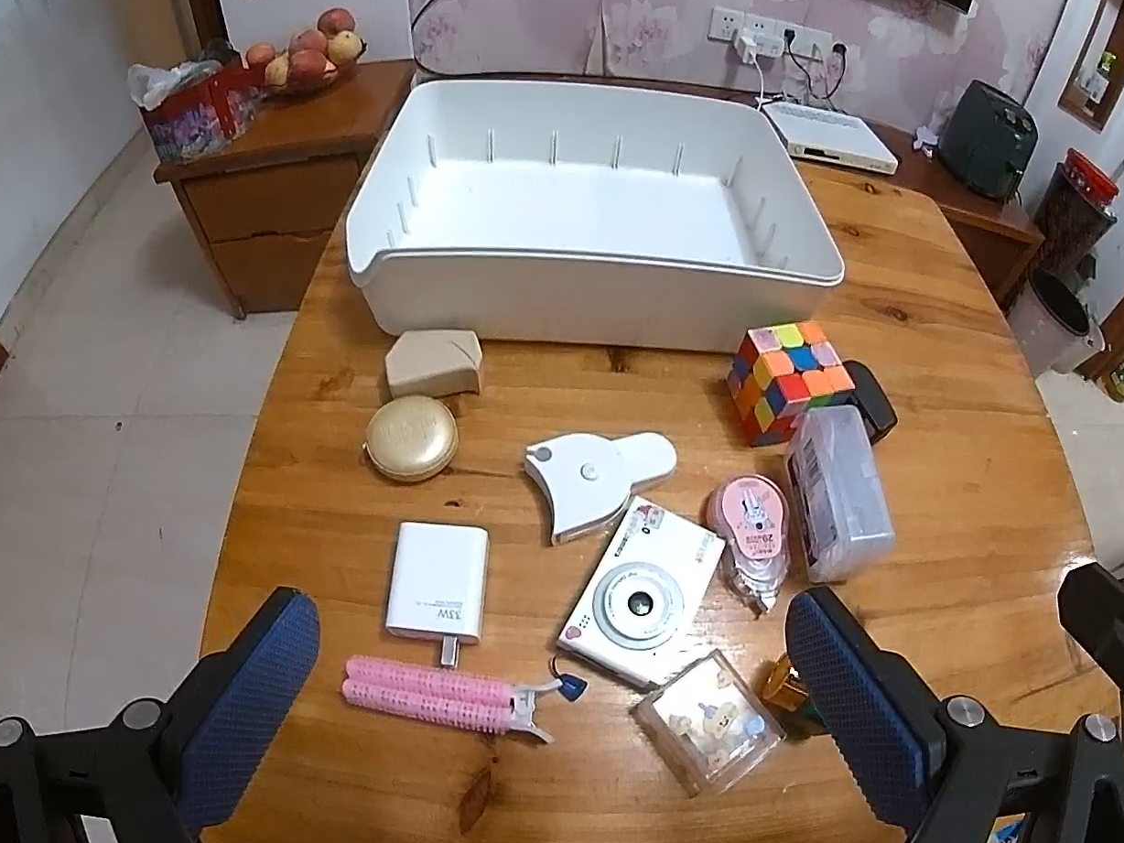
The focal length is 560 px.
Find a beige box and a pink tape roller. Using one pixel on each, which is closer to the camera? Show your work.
Beige box: pixel (434, 362), depth ≈ 32.8 cm
Pink tape roller: pixel (750, 530), depth ≈ 28.6 cm
Compare the depths: 28.6 < 32.8
Closer: pink tape roller
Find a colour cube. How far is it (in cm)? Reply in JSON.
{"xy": [789, 379], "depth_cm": 29.5}
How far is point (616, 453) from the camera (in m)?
0.306
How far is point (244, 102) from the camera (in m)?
0.842
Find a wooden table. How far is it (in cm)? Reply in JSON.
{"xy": [958, 370], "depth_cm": 37.9}
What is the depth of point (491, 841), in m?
0.213
